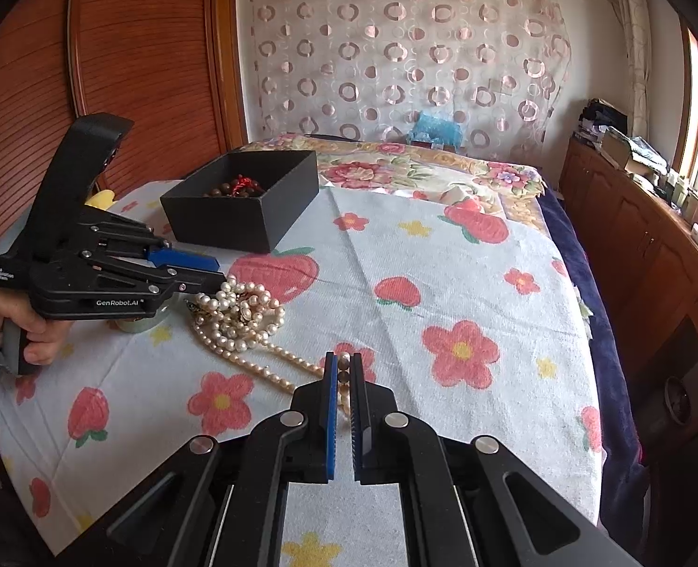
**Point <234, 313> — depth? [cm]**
19.1 cm

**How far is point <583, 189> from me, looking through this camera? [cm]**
128.5 cm

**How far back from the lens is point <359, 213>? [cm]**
30.4 cm

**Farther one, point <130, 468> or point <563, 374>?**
Point <563, 374>

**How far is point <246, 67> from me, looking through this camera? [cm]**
171.0 cm

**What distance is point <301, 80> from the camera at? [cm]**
173.4 cm

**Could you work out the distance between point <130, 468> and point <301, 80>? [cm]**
230.0 cm

